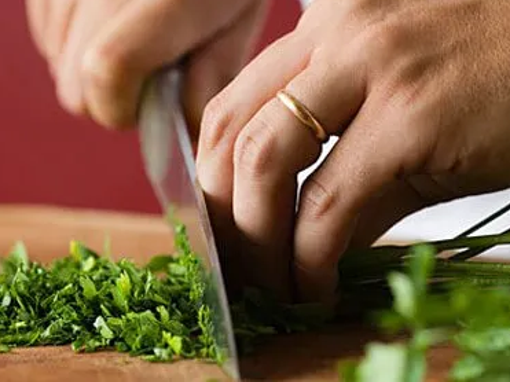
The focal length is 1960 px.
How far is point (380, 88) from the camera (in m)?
0.608
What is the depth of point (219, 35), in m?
0.870
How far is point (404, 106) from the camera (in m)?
0.604
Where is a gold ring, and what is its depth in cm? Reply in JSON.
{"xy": [303, 114], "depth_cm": 61.4}
